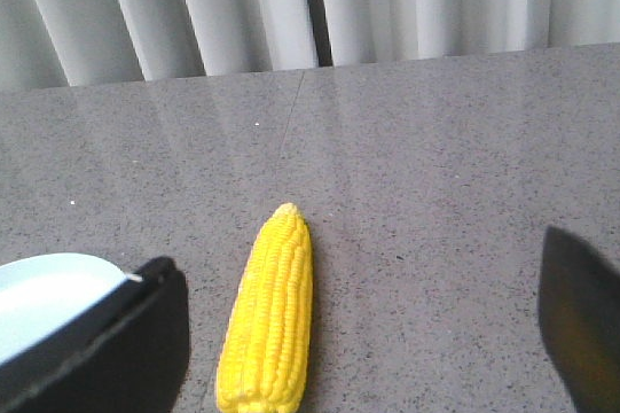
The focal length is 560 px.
<question>Gripper vs the corn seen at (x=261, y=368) in the camera picture: move up or move down to point straight at it?</question>
<answer>Down</answer>
<question>Is the corn right of the gripper or left of it?</question>
<answer>Left</answer>
<question>Is the corn beyond where the jaws end up after a 30cm advance along their pointing direction? Reply YES or NO.</question>
<answer>NO</answer>
